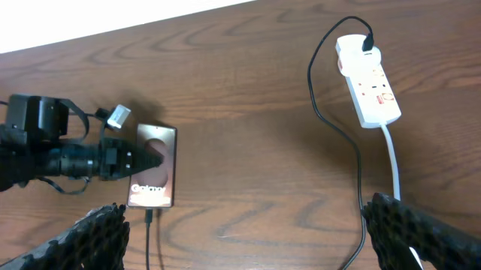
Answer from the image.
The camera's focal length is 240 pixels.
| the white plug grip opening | 0.070 metres |
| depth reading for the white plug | 0.420 metres |
